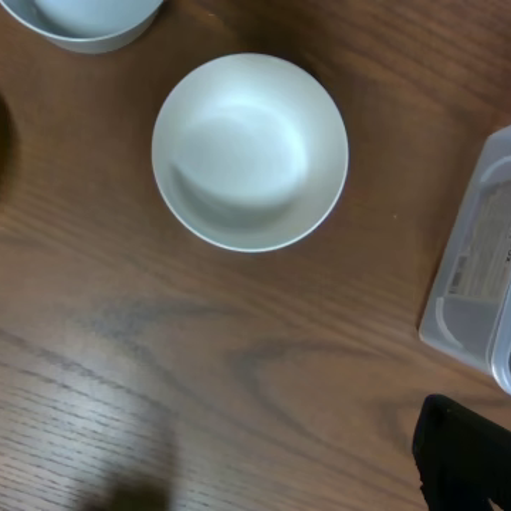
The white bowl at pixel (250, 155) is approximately 12 cm in width.
